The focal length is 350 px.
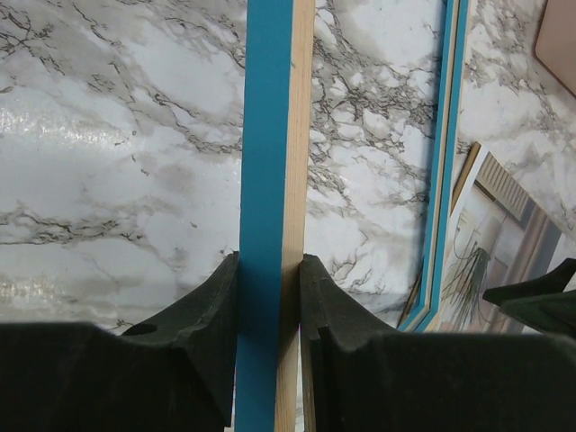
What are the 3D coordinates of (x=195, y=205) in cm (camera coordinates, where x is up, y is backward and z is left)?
(1.2, -27.7, 7.4)

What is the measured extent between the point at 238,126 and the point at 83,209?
130 millimetres

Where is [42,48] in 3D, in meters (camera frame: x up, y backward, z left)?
(0.107, -0.216, 0.153)

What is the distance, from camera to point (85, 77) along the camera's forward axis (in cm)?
22.9

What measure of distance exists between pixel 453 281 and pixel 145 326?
44.9 cm

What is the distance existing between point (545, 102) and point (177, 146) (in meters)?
0.532

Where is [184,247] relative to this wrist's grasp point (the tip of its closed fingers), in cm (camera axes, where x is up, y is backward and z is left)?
(-0.3, -12.8, 7.7)

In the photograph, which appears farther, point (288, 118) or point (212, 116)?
point (212, 116)

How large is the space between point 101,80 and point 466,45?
1.286 ft

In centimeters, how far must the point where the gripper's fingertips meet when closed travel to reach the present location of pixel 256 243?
2.9

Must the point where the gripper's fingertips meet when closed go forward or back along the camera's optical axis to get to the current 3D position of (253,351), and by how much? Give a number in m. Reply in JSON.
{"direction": "back", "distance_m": 0.026}

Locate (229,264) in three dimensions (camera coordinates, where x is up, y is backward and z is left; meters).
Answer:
(-0.016, -0.129, 0.022)

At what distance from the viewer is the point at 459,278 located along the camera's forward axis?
45.7 cm

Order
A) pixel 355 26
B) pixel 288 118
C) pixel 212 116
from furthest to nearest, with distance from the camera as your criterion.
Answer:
1. pixel 355 26
2. pixel 212 116
3. pixel 288 118

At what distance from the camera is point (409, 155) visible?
383 millimetres

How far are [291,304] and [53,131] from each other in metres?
0.201

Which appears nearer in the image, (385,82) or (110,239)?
(110,239)

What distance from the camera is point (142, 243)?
26.1 centimetres

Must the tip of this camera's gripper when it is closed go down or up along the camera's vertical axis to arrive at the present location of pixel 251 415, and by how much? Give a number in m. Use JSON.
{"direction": "down", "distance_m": 0.050}

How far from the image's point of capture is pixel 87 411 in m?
0.036

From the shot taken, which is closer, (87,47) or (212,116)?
(87,47)

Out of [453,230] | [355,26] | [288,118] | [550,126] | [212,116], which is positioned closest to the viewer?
[288,118]

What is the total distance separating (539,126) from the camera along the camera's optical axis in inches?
20.07

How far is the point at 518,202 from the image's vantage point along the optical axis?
50.6 cm

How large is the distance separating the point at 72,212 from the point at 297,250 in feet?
0.608

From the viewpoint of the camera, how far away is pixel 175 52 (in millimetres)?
254

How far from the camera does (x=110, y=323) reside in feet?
0.845
